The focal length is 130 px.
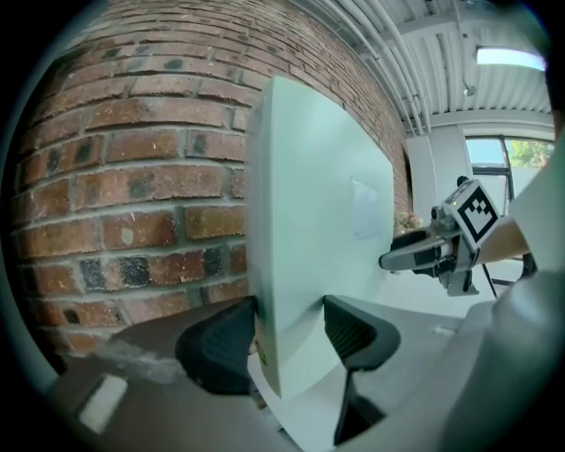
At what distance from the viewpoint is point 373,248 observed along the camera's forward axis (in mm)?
130

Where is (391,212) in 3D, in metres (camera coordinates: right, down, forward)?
(0.143, -0.023, 0.152)

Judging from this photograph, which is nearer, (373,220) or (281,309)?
(281,309)

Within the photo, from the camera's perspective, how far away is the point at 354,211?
4.04 inches

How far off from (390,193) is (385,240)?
62 mm

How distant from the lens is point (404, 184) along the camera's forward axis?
1007mm

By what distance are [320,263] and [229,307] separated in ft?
0.21

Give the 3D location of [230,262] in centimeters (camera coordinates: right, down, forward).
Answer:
(-8.6, 5.3, 19.7)

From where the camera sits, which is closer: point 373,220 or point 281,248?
point 281,248

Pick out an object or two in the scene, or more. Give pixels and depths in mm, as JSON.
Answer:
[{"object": "box", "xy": [309, 238], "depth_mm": 80}]

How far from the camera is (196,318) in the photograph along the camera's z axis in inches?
1.92

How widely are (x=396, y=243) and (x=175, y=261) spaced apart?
369 mm

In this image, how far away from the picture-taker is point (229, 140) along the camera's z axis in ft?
0.59

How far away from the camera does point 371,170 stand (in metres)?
0.11

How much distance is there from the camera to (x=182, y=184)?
150mm

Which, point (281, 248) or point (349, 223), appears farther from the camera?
point (349, 223)

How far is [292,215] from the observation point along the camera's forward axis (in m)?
0.07

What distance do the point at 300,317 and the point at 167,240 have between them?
0.18 meters
